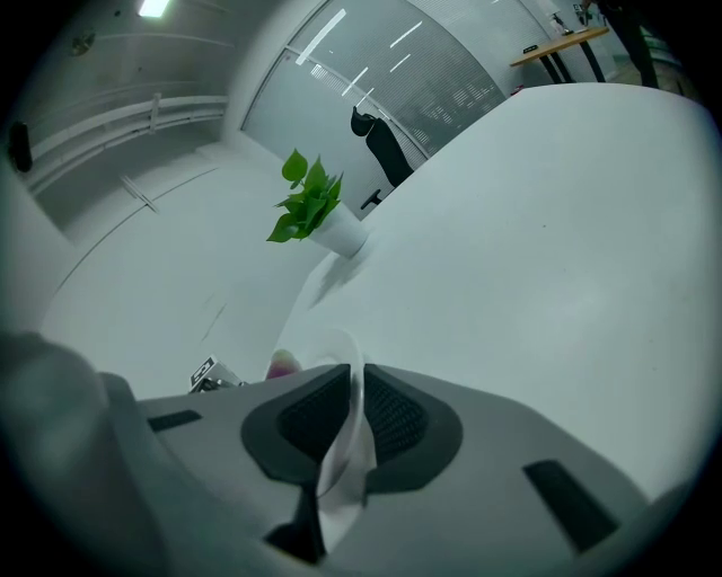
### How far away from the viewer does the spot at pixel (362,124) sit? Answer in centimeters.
Estimated at 94.9 cm.

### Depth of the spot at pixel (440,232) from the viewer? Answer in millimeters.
It's 168 mm away.

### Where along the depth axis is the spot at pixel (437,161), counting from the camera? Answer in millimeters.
Maybe 295 mm.

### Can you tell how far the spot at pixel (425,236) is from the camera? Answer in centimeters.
Estimated at 18.7 cm.

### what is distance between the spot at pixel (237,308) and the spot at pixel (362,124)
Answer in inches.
About 61.1 in.

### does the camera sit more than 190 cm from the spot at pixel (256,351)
No.

